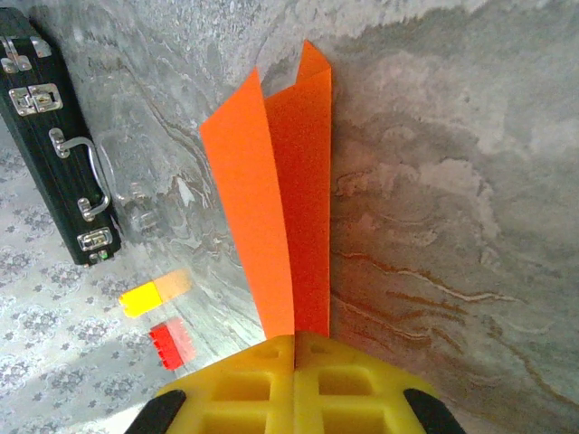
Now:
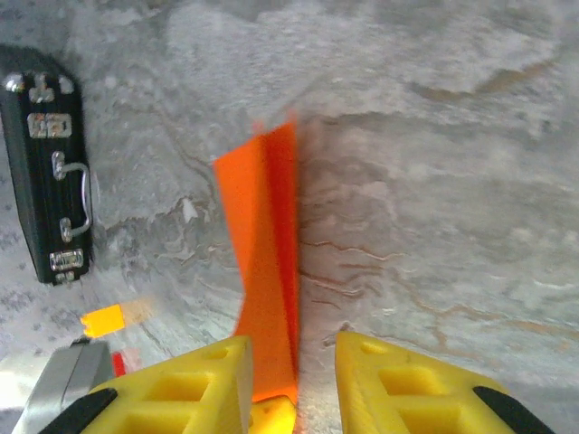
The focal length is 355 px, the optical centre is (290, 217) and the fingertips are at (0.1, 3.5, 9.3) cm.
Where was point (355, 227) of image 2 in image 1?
[409, 238]
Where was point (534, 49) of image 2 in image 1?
out of view
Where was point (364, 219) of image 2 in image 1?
[426, 227]
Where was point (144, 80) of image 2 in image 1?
[104, 26]
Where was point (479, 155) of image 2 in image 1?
out of view
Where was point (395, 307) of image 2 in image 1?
[493, 378]
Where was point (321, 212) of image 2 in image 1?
[347, 209]
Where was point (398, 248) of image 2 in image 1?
[499, 285]
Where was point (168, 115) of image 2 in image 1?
[137, 69]
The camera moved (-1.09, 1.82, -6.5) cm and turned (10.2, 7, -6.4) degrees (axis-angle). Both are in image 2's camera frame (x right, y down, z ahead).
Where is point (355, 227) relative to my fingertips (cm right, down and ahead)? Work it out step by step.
Match in image 1: (409, 238)
Lens distortion: small
Without the rotation = (409, 238) rotated by (-10.2, -7, 6.4) degrees = (359, 312)
Disparity in y = 312 - 227 = 85 px
Pixels from centre = 312 - 217 = 95 px
Depth = (focal length * move down - pixels from centre * move ahead) / disparity = (355 * 1.82 - 95 * (-6.5)) / 85 = (646.1 - (-617.5)) / 85 = 1263.6 / 85 = 14.9 cm
Right of the camera = (x - centre x) * depth / focal length = (355 - 290) * 14.9 / 355 = 2.7 cm
Down from the camera = (y - centre y) * depth / focal length = (227 - 217) * 14.9 / 355 = 0.4 cm
Offset = (right, down, depth) - fingertips = (2.7, 0.4, 14.9) - (0.1, 3.5, 9.3) = (2.6, -3.1, 5.6) cm
Between the fingers? no
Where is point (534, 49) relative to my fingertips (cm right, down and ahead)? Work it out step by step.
Match in image 1: out of view, so can't triangulate
Estimated depth: about 9.2 cm
Right of the camera = (x - centre x) * depth / focal length = (534 - 290) * 9.2 / 355 = 6.3 cm
Down from the camera = (y - centre y) * depth / focal length = (49 - 217) * 9.2 / 355 = -4.4 cm
Offset = (right, down, depth) - fingertips = (6.3, -4.4, 9.2) - (0.1, 3.5, 9.3) = (6.2, -7.9, -0.1) cm
Between the fingers? no
